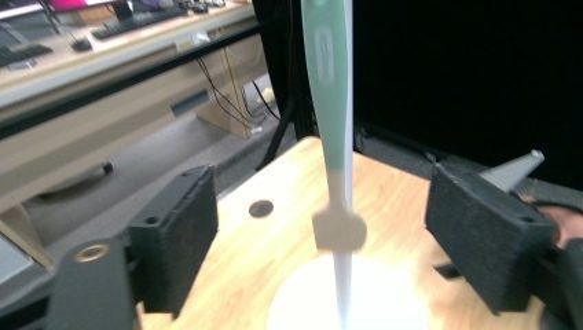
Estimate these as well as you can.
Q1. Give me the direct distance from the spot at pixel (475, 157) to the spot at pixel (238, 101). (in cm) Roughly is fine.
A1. 134 centimeters

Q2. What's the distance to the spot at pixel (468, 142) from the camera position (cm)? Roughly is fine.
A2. 142 centimeters

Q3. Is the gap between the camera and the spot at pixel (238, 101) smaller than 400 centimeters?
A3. yep

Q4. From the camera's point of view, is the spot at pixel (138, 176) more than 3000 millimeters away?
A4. nope

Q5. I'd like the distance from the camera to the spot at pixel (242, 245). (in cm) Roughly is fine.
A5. 53 centimeters

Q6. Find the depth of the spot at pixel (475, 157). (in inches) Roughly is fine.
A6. 57 inches

